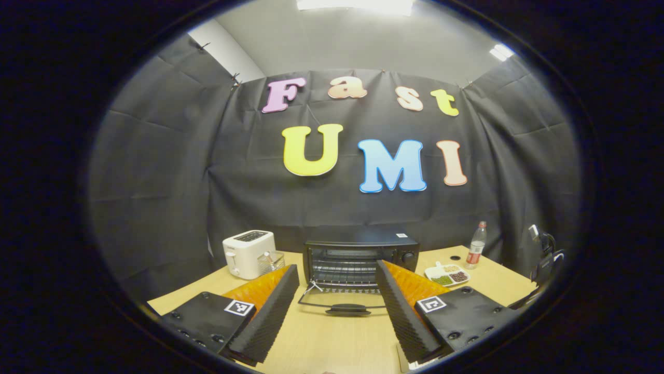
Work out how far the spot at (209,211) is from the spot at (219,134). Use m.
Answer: 0.598
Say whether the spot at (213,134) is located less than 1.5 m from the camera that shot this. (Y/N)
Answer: Y.
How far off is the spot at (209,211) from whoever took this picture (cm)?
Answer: 85.5
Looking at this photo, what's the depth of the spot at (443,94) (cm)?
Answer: 84.6
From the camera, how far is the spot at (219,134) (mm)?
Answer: 888
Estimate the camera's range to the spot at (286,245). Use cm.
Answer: 86.6
